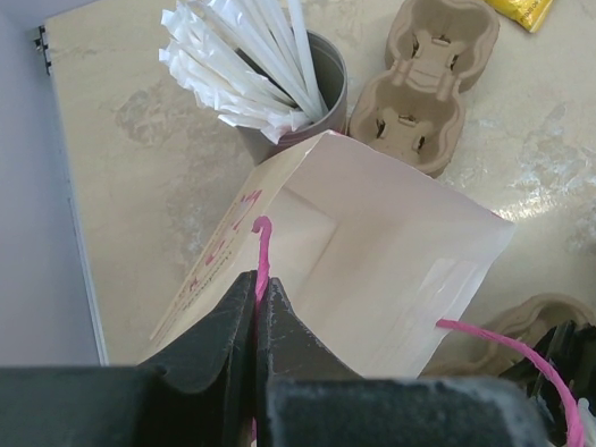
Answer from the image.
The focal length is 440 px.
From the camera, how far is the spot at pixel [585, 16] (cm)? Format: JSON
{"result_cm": 52.6}
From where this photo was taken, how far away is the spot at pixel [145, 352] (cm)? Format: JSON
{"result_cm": 47.6}
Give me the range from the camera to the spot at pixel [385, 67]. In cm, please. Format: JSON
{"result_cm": 53.1}
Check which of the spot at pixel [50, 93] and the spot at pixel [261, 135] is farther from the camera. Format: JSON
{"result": "spot at pixel [50, 93]"}
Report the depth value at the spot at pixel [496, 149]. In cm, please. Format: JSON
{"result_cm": 49.8}
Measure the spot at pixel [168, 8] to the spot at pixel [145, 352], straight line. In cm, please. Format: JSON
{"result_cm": 44.2}
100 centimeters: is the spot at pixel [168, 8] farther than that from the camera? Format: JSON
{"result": false}
